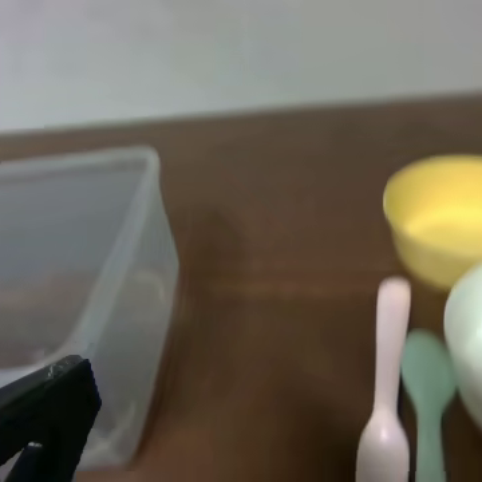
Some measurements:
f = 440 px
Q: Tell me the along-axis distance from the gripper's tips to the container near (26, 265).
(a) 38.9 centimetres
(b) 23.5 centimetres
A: (b)
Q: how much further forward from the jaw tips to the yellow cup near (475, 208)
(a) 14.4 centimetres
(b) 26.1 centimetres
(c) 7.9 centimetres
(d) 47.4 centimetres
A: (b)
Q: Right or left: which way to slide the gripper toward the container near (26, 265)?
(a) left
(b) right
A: (a)
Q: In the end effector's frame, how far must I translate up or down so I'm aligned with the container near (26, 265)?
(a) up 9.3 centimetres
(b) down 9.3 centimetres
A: (b)
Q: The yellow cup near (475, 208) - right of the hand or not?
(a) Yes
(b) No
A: (a)
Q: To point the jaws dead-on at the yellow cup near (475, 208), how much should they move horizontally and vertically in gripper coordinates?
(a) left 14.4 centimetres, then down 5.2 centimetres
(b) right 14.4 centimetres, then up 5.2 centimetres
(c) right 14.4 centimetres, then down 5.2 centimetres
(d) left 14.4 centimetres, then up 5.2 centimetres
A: (c)
